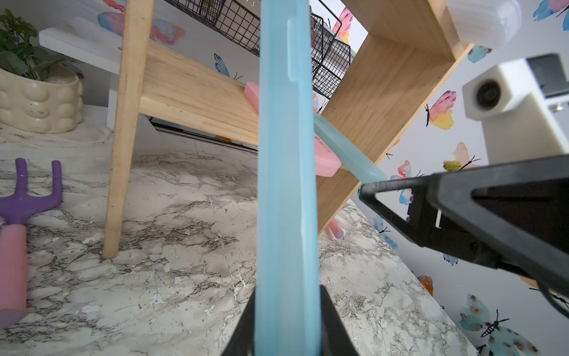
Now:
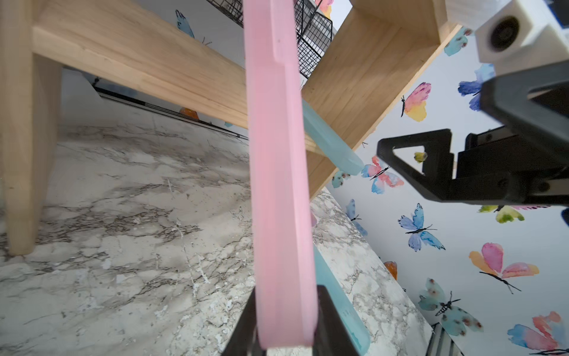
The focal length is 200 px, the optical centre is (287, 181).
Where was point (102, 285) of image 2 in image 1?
[165, 285]
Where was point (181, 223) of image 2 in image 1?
[221, 234]
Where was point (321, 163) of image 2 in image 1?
[345, 177]
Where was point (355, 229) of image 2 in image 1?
[384, 242]
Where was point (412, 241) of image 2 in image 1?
hidden
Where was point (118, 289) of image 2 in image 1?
[177, 288]
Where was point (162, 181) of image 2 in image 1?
[205, 198]
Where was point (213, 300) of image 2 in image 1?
hidden
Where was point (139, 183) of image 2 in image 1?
[187, 200]
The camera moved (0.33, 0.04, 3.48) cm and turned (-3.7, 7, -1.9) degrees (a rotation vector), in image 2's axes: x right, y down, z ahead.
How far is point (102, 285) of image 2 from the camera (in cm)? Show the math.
Same point in image 1: (165, 285)
Lens distortion: small, but non-square pixels can throw off triangulation
Depth: about 22.0 cm
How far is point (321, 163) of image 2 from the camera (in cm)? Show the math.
Same point in image 1: (345, 177)
Lens distortion: small
Without the rotation = (345, 177) rotated by (3.7, -7, 1.9) degrees = (320, 166)
Disparity in y = 166 - 163 = 3 px, too small to triangulate
Depth: about 39.0 cm
